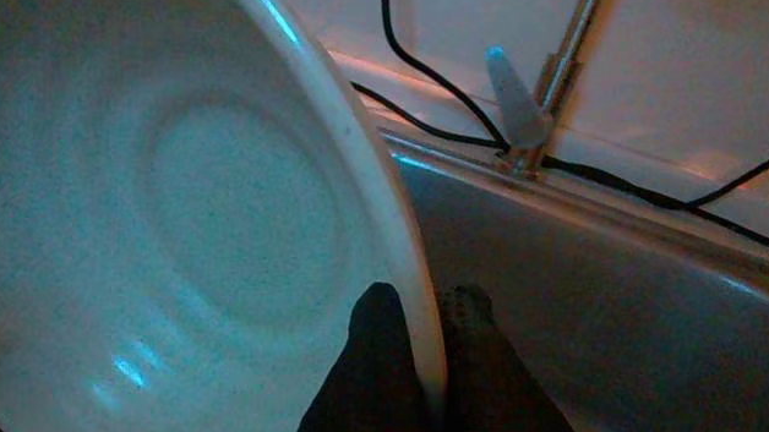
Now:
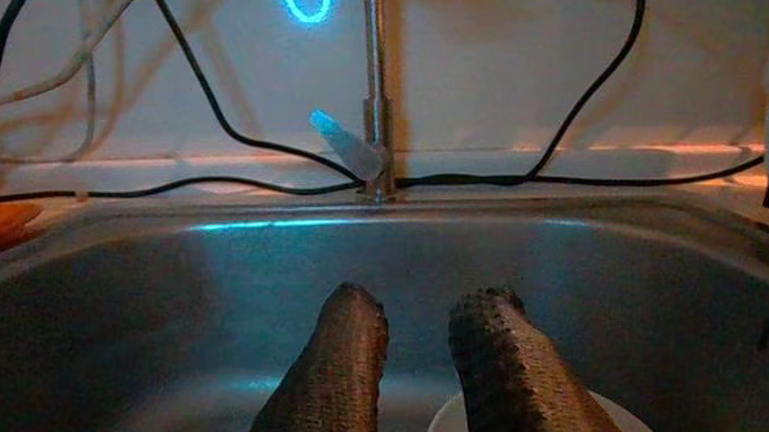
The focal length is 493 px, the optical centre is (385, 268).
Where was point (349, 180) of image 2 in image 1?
[491, 137]
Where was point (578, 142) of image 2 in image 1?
[765, 188]
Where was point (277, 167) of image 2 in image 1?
[415, 92]
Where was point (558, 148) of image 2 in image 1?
[741, 188]
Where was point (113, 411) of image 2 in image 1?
hidden
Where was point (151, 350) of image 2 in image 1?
hidden
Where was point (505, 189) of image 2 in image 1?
[657, 210]
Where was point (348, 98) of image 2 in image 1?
[526, 44]
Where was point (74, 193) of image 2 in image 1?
hidden
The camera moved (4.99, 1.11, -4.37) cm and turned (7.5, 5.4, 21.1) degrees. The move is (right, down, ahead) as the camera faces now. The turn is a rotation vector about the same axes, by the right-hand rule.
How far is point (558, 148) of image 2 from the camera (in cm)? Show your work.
Match in image 1: (741, 188)
Lens distortion: small
Corrected for the turn = (741, 188) rotated by (-7.5, -5.4, -21.1) degrees = (631, 150)
Disparity in x = 631 - 558 = 73 px
Pixels from centre = 631 - 385 = 246 px
Depth = (focal length · move right - pixels from centre · move ahead) / disparity = (493 · 4.99 - 246 · (-4.37)) / 73 = (2460.07 - (-1075.02)) / 73 = 3535.09 / 73 = 48.4 cm
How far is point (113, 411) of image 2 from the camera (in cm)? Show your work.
Match in image 1: hidden, so can't triangulate
Depth by eye ≈ 39.4 cm
